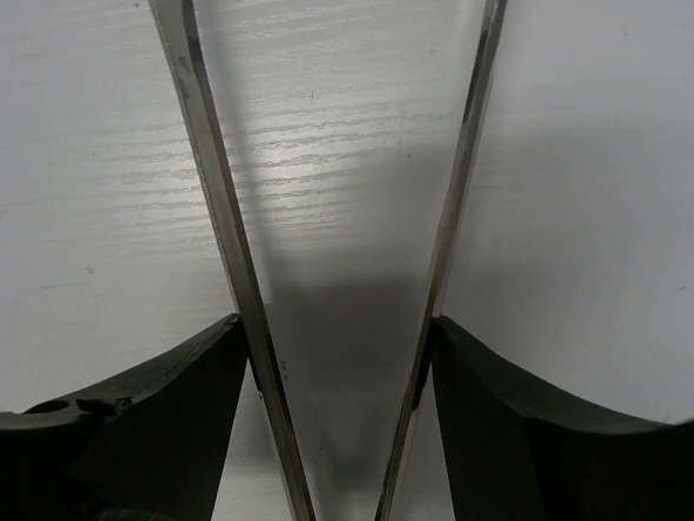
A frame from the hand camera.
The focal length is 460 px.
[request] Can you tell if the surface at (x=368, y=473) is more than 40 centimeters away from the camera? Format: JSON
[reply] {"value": false}
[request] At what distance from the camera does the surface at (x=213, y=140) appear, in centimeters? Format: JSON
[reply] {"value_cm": 14.8}
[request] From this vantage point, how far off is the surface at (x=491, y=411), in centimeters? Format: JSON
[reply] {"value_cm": 8.2}
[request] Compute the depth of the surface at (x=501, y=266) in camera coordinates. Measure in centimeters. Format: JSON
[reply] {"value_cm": 15.2}
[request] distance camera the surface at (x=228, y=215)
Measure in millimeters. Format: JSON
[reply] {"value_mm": 152}
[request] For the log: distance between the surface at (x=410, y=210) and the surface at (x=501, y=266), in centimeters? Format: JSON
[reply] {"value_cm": 3.6}
